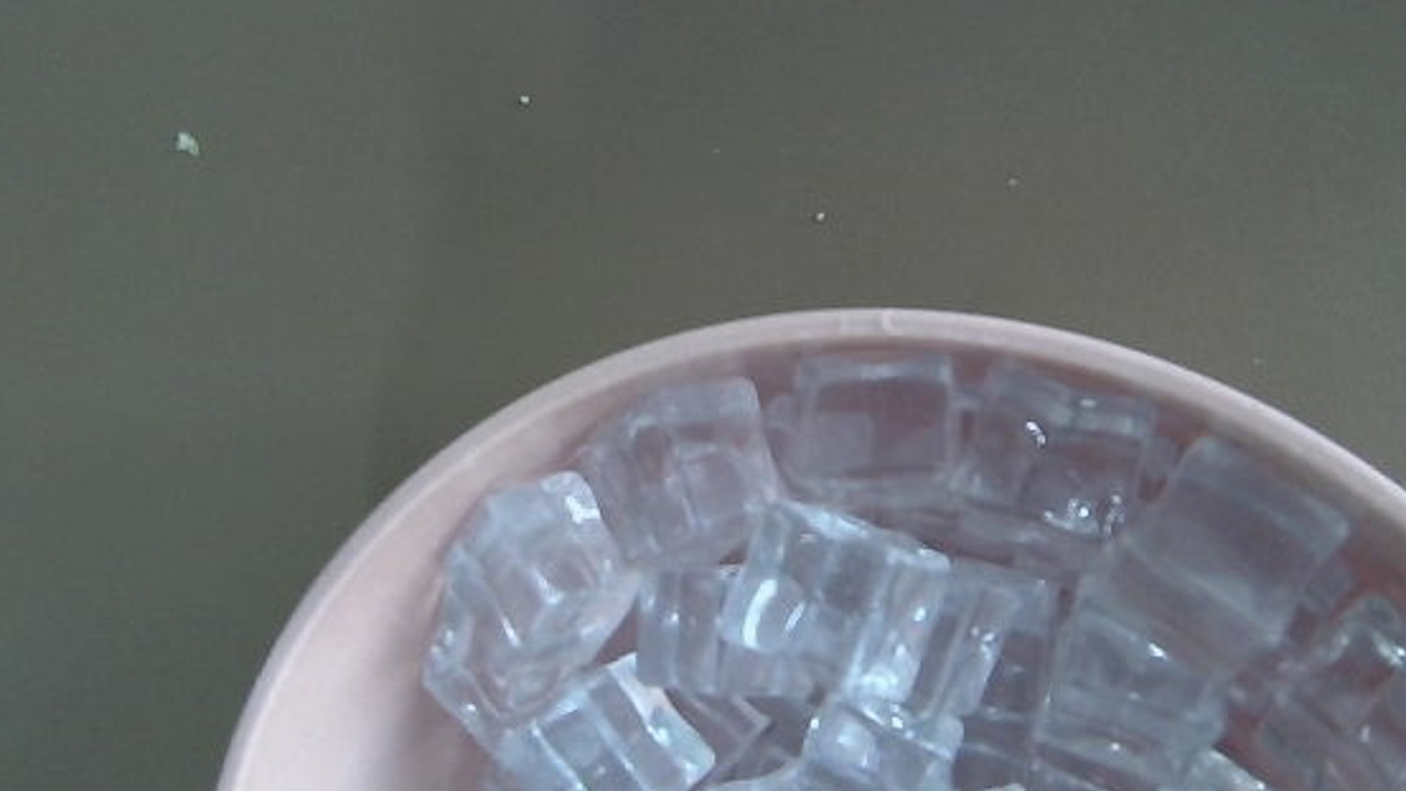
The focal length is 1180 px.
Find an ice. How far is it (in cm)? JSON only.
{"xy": [535, 576], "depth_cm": 17.6}
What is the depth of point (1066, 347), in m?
0.142
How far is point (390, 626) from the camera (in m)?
0.190
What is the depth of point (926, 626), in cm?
17.1
